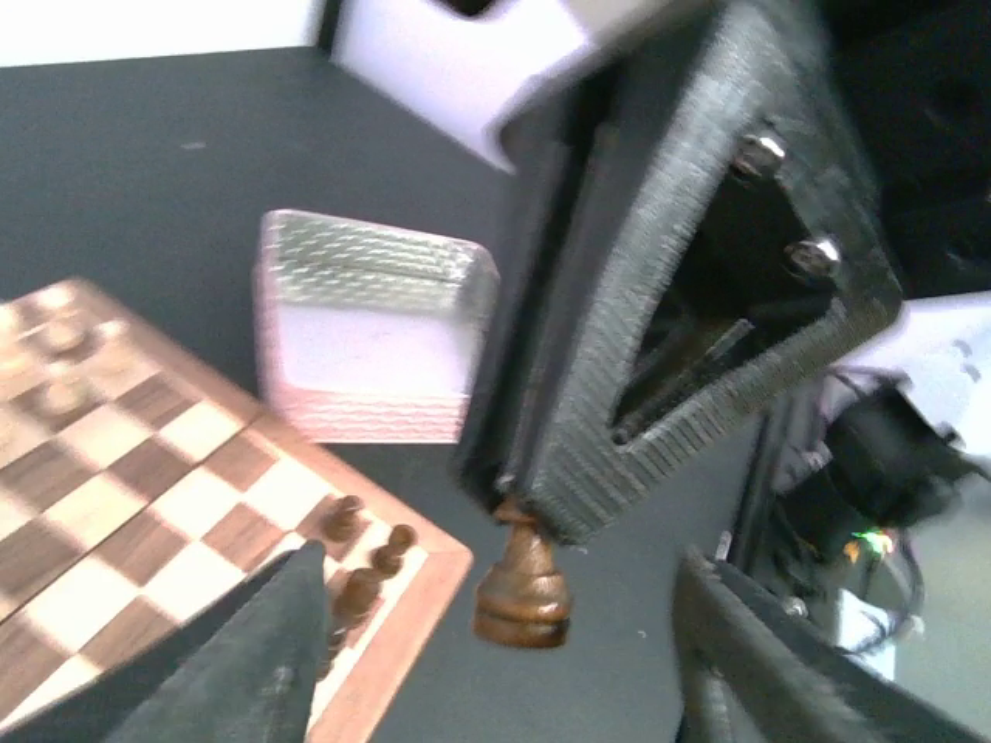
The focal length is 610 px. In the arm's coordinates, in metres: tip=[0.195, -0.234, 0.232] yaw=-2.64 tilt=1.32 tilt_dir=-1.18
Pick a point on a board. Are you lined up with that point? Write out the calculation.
Board: pixel (149, 496)
Spot straight below the gripper: (501, 585)
Error right in the image ≈ -0.102 m
Error up in the image ≈ 0.124 m
Image right, in the arm's axes = (cos(yaw), sin(yaw)) = (cos(-2.64), sin(-2.64)) = (-0.877, -0.481)
Image up, in the arm's axes = (-sin(yaw), cos(yaw)) = (0.481, -0.877)
Move = error right · image right + error up · image up = -0.102 · (-0.877, -0.481) + 0.124 · (0.481, -0.877) = (0.149, -0.060) m
Goal = tip + move = (0.195, -0.234) + (0.149, -0.060) = (0.344, -0.294) m
Length of the move = √(0.149² + (-0.060)²) = 0.161 m
Lined up (within 0.02 m)? 0.161 ≥ 0.02, so no
